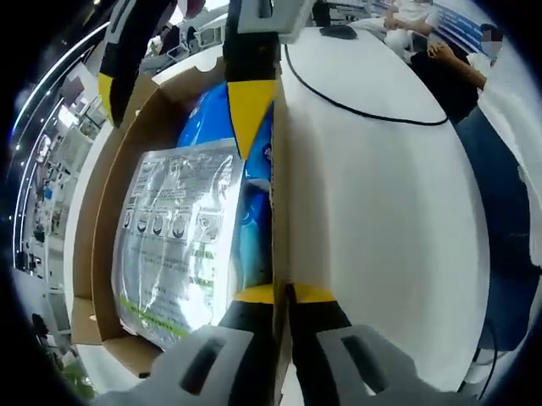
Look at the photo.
1. I need the actual distance from the spot at (395, 217) to the white desk at (381, 220), not the on-screen one. Tell me briefly.
The straight-line distance between the spot at (395, 217) and the white desk at (381, 220) is 16 mm.
2. I need the actual distance from the spot at (262, 214) to the spot at (350, 296), not the on-screen one. Tell me briefly.
The straight-line distance between the spot at (262, 214) and the spot at (350, 296) is 98 mm.
3. I need the actual distance from the spot at (417, 140) to the spot at (190, 332), not the on-screen one. Tell me briefly.
The straight-line distance between the spot at (417, 140) and the spot at (190, 332) is 283 mm.
4. I need the actual distance from the spot at (261, 197) to the spot at (389, 261), not the on-screen one. Tell me briefly.
The straight-line distance between the spot at (261, 197) and the spot at (389, 261) is 119 mm.
